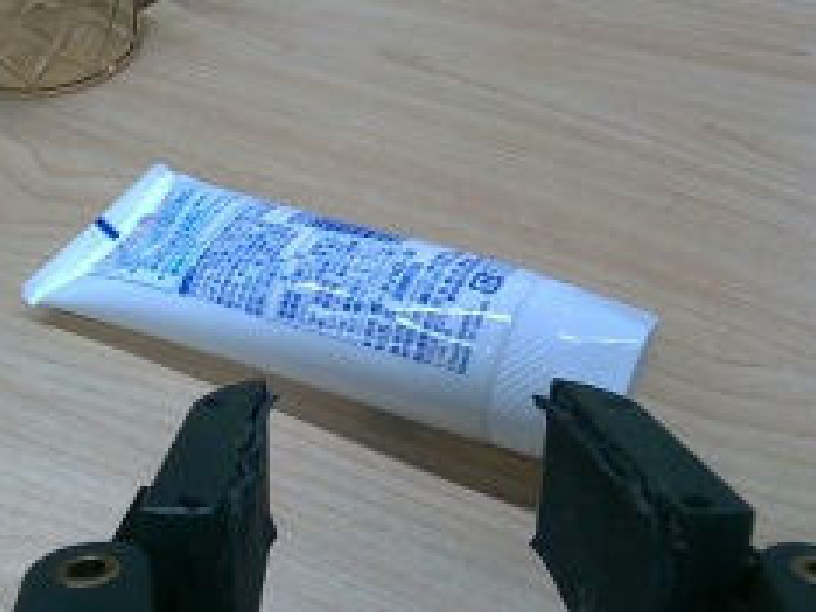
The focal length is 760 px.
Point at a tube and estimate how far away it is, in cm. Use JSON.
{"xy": [337, 295], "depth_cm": 16.8}
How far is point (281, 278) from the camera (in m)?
0.17
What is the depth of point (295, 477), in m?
0.18
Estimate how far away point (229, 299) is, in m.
0.18
